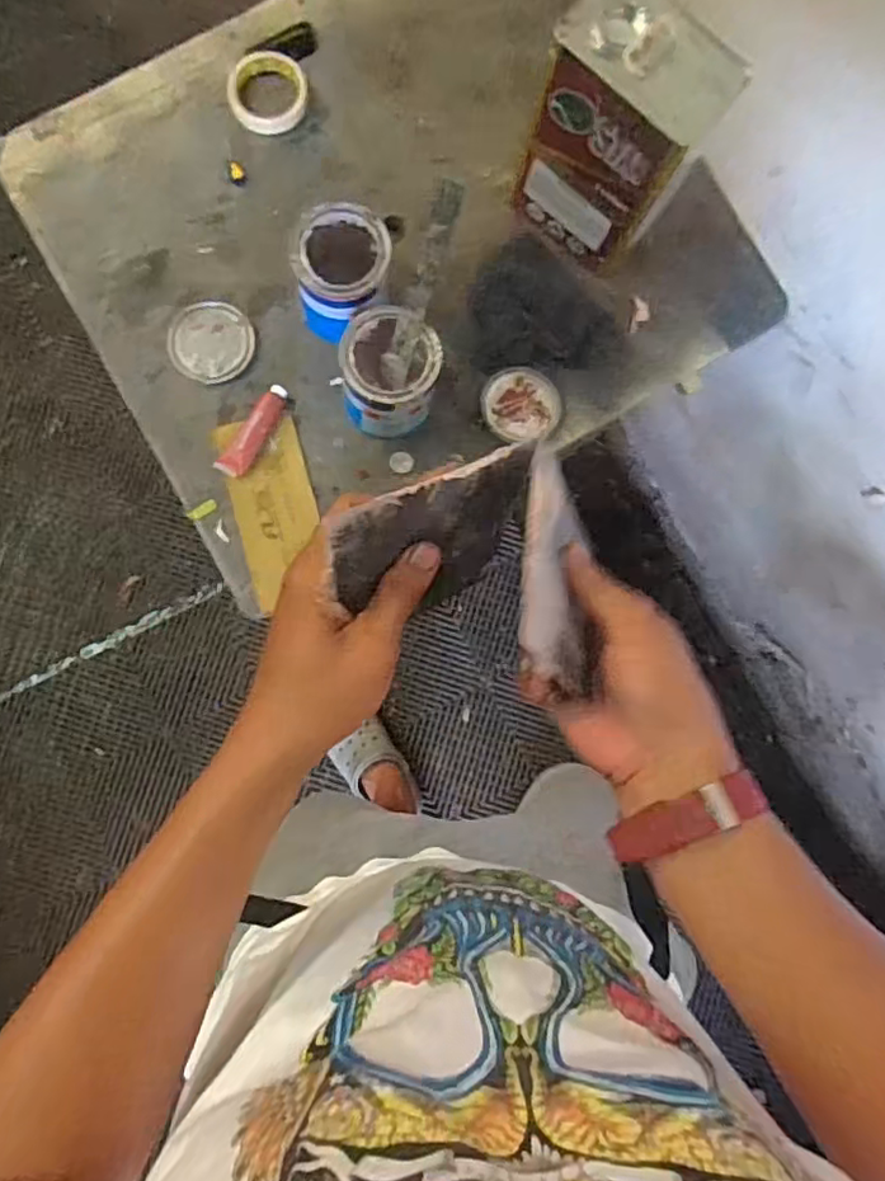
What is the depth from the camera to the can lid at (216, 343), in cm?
87.7
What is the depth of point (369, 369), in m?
0.770
